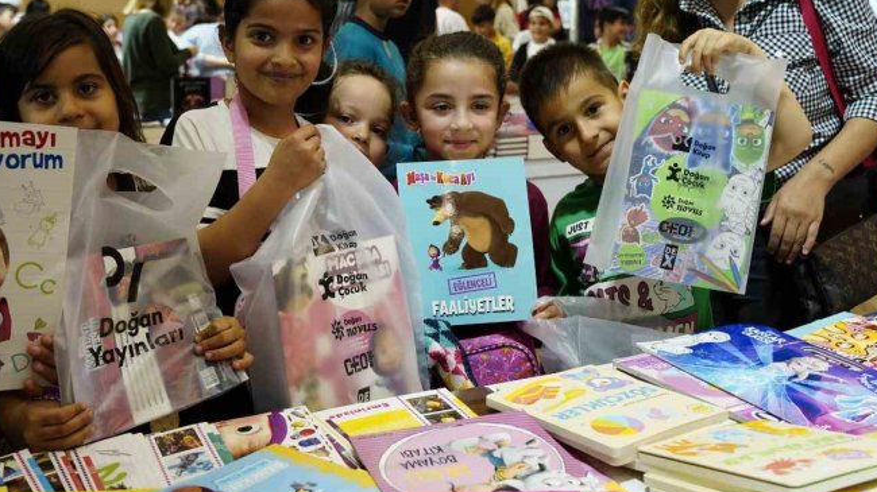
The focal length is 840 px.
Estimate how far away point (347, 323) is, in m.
1.209
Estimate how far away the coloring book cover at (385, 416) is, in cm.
111.3
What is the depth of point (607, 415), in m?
1.080
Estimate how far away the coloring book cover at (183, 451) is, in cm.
101.5
